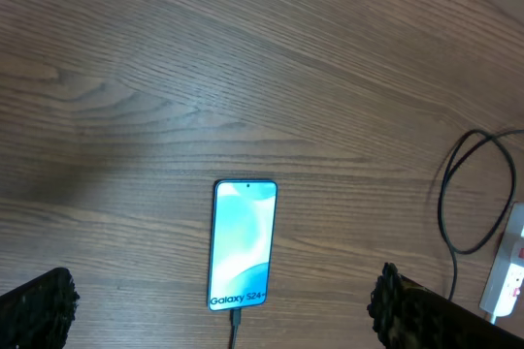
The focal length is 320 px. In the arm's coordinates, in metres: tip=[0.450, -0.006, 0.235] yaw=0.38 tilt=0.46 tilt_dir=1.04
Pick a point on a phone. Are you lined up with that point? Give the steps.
Phone: pixel (245, 198)
Spot straight below the gripper: (141, 166)
Gap right in the picture: about 0.111 m
Gap up in the picture: about -0.039 m
Picture right, in the arm's axes = (cos(yaw), sin(yaw)) = (cos(0.38), sin(0.38)) = (0.929, 0.371)
Picture up, in the arm's axes = (-sin(yaw), cos(yaw)) = (-0.371, 0.929)
Move = gap right * picture right + gap up * picture up = 0.111 * (0.929, 0.371) + (-0.039) * (-0.371, 0.929) = (0.118, 0.005) m
New position = tip + move = (0.450, -0.006) + (0.118, 0.005) = (0.568, -0.001) m
Distance to move = sqrt(0.118^2 + 0.005^2) = 0.118 m
Lined up (within 0.02 m)? 0.118 >= 0.02, so no
